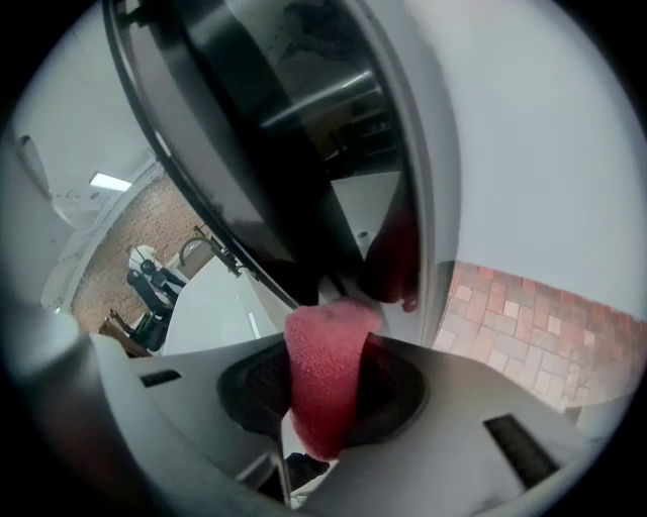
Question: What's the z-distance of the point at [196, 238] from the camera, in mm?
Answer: 622 millimetres

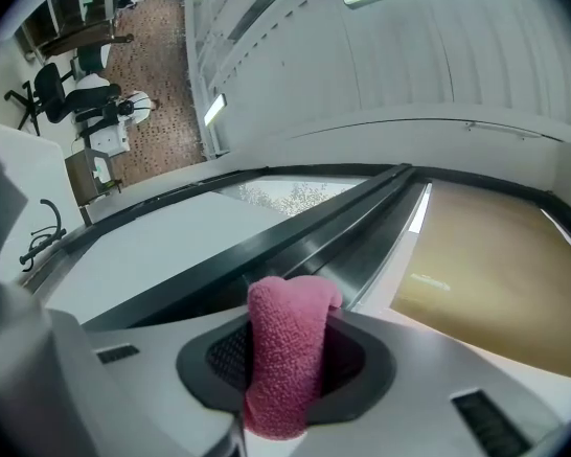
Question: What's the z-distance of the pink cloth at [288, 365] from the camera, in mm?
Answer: 70 millimetres

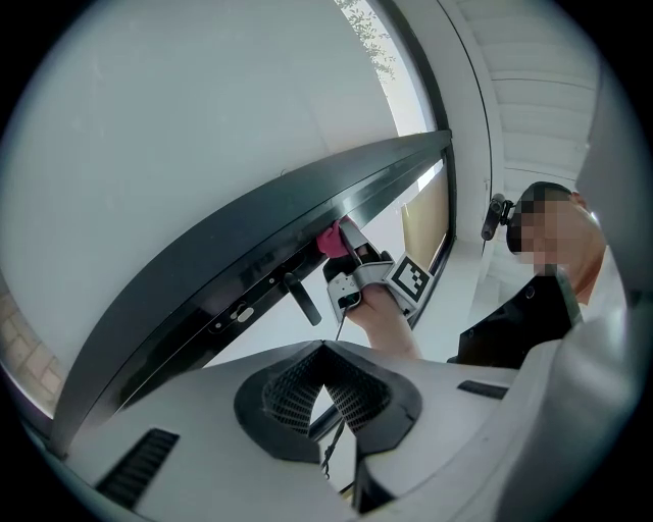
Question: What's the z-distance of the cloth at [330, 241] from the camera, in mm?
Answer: 257 millimetres

